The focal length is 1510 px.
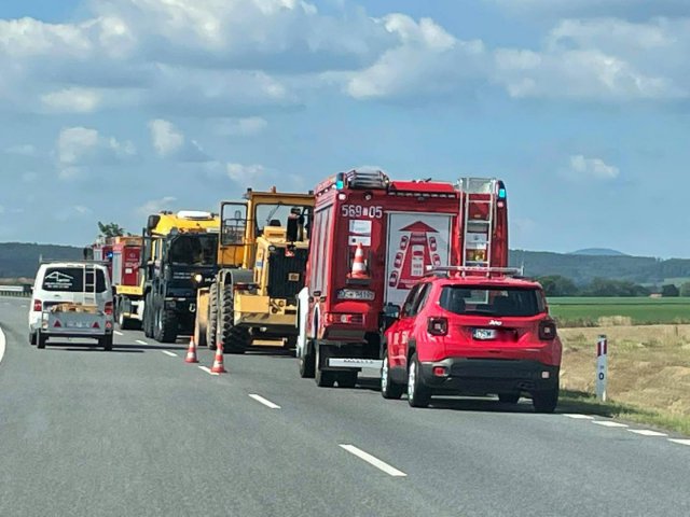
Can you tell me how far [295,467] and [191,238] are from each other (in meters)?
27.0

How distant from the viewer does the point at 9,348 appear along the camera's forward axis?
3378 cm

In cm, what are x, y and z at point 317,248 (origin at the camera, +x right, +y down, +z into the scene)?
(-45, -17, 2473)

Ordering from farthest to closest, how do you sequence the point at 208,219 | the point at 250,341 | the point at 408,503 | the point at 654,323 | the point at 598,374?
the point at 654,323, the point at 208,219, the point at 250,341, the point at 598,374, the point at 408,503

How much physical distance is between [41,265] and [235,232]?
451cm

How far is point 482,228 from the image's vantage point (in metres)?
23.0

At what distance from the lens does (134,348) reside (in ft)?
117

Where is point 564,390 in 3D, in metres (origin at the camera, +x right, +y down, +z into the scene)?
(3.64, 2.19, 25.06)

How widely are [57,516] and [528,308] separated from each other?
10.4 metres

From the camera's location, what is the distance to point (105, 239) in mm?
58781

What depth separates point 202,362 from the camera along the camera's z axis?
3014 centimetres

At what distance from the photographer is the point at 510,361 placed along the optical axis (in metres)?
19.0

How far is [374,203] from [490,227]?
179 centimetres

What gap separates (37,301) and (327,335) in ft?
41.6

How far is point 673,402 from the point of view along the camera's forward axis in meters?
25.9

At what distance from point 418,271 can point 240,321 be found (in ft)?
33.5

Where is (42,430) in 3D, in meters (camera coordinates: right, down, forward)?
(-3.14, 1.79, 15.68)

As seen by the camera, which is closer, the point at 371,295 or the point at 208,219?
the point at 371,295

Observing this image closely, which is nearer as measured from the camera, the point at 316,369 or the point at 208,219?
the point at 316,369

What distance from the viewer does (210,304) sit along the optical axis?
35375 mm

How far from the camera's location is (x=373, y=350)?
76.2ft

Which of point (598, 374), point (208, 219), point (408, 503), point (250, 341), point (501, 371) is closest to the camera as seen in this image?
point (408, 503)

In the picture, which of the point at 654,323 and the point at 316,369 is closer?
the point at 316,369
